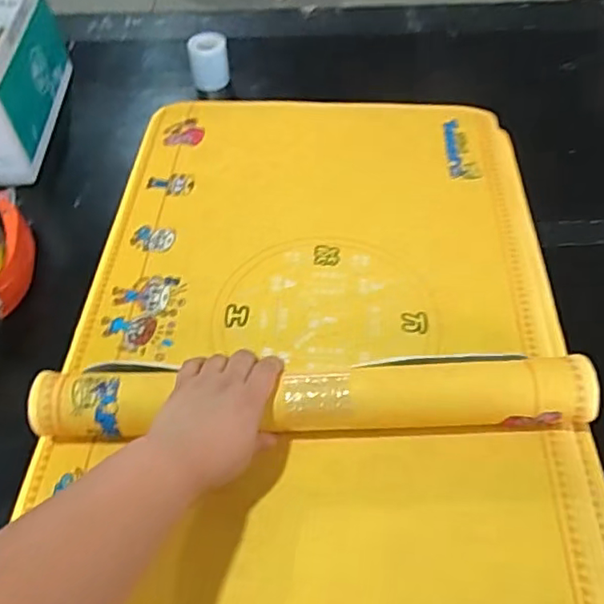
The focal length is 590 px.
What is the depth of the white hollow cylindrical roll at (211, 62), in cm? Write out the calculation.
Edge pixels: (205, 31), (211, 93)
Real span ≈ 10.0 cm
Apparent span = √((211 - 205)² + (93 - 31)²) = 62 px
Distance = focal length × real span / apparent span = 590 × 10.0 / 62 = 95.2 cm
